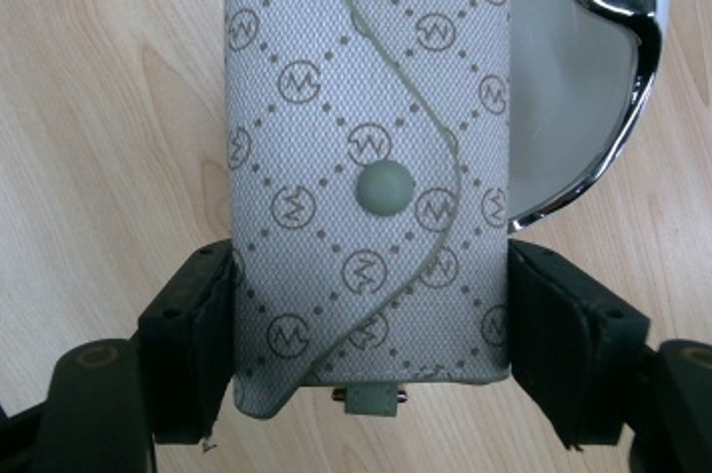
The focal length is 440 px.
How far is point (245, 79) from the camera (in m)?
0.083
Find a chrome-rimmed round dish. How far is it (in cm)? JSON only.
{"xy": [572, 99], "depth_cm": 13.2}
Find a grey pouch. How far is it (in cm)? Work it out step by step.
Position in the image: (366, 201)
Edge pixels: (233, 208), (504, 208)
Span in pixels = 504 - 233 = 271 px
Real span ~ 5.4 cm
Depth = focal length * real span / span in pixels = 440 * 5.4 / 271 = 8.8 cm
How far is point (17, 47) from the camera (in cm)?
18.4
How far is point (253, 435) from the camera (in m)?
0.223
